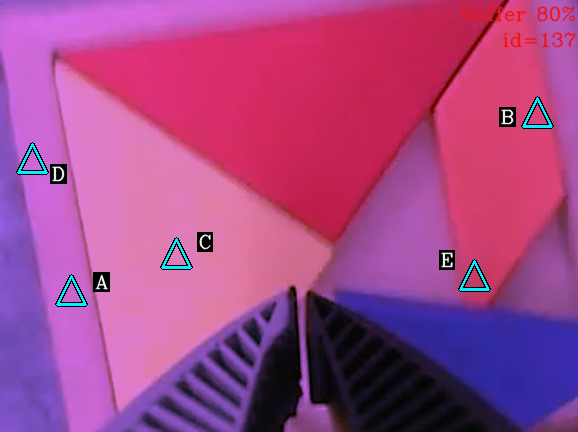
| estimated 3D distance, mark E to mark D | 9.5 cm |
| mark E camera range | 14.9 cm |
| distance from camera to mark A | 15.1 cm |
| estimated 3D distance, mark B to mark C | 8.3 cm |
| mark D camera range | 15.3 cm |
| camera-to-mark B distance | 15.0 cm |
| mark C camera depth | 15.0 cm |
